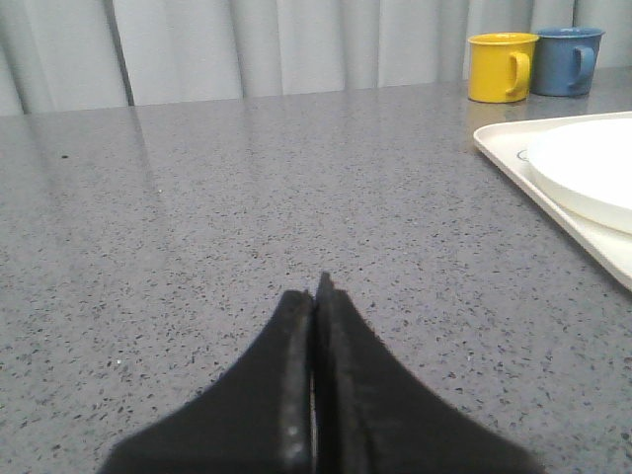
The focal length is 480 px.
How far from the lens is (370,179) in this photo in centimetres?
38.8

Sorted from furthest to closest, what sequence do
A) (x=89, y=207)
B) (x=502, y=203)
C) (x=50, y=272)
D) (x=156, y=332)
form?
1. (x=89, y=207)
2. (x=502, y=203)
3. (x=50, y=272)
4. (x=156, y=332)

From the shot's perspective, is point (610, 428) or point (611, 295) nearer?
point (610, 428)

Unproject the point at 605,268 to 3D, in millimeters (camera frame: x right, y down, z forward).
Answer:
(144, 26, 244)

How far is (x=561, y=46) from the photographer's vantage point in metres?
0.545

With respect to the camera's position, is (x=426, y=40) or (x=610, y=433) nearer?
(x=610, y=433)

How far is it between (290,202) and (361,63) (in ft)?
1.289

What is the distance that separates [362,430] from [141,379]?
0.168m

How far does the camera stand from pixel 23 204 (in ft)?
1.279

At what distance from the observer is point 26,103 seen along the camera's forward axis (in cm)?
68.0

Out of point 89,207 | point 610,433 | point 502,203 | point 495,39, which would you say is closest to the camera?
point 610,433

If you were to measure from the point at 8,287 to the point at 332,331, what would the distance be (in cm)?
25.7

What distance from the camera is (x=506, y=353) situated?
20.5 centimetres

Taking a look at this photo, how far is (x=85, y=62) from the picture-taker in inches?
25.65

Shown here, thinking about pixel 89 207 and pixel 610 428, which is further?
pixel 89 207

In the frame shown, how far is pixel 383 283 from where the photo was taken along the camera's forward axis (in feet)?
0.841

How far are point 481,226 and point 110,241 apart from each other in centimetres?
24.1

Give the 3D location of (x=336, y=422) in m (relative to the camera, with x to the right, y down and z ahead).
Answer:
(0.003, 0.033, 0.077)

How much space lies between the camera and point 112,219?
1.153 feet

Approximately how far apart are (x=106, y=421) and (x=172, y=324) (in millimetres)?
57

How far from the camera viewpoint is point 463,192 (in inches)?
13.92

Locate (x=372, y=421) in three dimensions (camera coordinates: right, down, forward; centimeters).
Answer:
(0.8, 2.8, 6.6)

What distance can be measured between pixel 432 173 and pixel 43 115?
0.555 m
